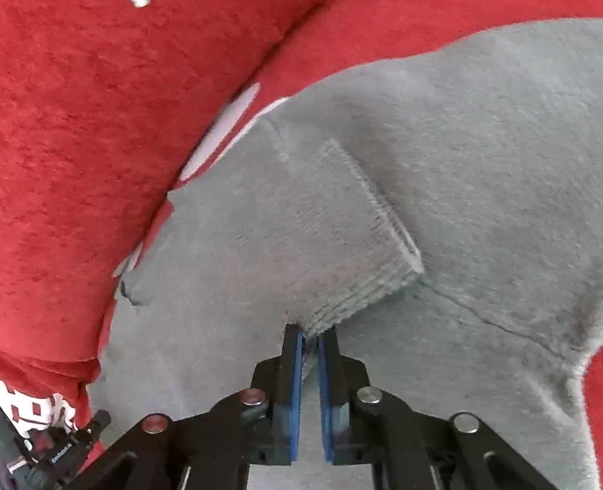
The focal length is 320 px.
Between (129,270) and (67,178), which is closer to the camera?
(67,178)

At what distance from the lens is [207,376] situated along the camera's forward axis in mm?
191

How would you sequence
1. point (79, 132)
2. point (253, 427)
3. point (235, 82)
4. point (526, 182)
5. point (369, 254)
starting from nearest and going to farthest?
point (253, 427) → point (526, 182) → point (369, 254) → point (79, 132) → point (235, 82)

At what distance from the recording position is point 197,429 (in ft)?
0.222

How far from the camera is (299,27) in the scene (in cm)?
20.2

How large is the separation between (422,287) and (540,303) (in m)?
0.048

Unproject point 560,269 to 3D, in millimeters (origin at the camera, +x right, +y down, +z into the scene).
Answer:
(91, 8, 84)

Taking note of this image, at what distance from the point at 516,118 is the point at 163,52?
0.621ft

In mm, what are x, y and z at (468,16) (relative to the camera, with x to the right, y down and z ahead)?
(90, -126, 122)

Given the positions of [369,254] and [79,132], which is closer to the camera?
[369,254]

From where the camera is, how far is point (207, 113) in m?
0.216

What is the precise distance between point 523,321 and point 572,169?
61mm

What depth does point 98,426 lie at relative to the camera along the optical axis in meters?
0.283

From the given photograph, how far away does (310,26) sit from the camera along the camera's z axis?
19.5 cm

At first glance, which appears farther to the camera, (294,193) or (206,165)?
(206,165)

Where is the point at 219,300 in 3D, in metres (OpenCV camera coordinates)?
(-0.053, 0.035, 0.196)

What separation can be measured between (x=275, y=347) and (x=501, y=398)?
0.110 metres

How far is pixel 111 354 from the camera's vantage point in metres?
0.314

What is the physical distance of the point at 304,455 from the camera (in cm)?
13.5

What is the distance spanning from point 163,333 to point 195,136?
162 mm

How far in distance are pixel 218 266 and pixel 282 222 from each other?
2.39 inches

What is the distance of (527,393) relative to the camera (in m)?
0.082

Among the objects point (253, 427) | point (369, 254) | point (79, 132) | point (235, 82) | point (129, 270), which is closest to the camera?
point (253, 427)
